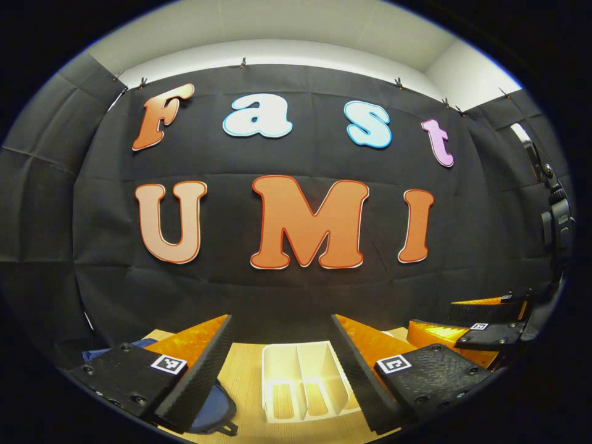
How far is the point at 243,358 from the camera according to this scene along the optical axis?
0.51 m

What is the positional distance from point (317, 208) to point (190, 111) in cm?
62.8

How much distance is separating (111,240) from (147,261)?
0.19m

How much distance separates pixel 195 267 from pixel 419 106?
1.25 metres

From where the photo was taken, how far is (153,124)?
53.8 centimetres

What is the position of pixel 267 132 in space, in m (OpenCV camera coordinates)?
(-0.089, -0.336, 0.588)

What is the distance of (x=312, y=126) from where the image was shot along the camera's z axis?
0.61m

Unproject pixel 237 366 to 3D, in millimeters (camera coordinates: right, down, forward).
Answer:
(-177, 534, 455)

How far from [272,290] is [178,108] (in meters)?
0.86

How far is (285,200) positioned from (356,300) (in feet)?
1.57

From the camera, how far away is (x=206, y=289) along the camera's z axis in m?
0.60

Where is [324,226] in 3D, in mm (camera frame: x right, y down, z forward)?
(90, 14, 610)

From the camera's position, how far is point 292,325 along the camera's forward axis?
636 mm

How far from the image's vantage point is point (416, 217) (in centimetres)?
64.9

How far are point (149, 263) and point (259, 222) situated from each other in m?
0.47

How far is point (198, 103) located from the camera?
56.0 centimetres

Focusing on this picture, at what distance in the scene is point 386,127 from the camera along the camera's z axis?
2.075 feet

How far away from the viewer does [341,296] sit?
644 millimetres
